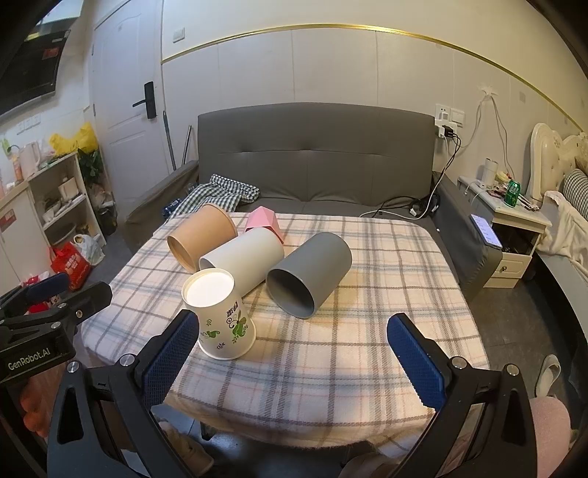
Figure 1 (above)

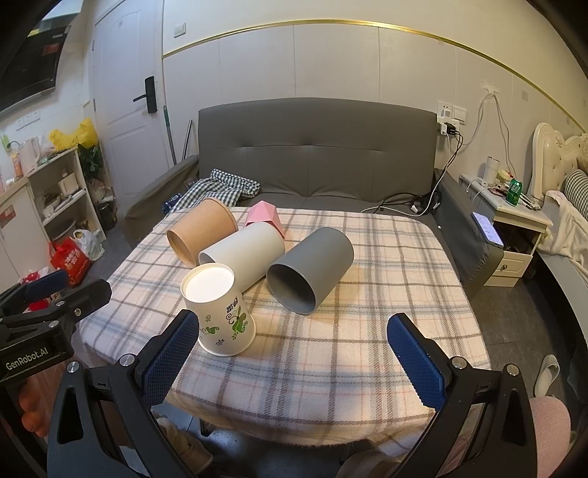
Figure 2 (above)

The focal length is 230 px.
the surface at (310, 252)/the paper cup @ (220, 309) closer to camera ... The paper cup @ (220, 309)
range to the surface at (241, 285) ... 260 mm
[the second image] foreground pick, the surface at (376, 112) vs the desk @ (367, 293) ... The desk @ (367, 293)
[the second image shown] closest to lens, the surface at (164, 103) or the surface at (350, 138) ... The surface at (350, 138)
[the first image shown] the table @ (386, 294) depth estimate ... 288 mm
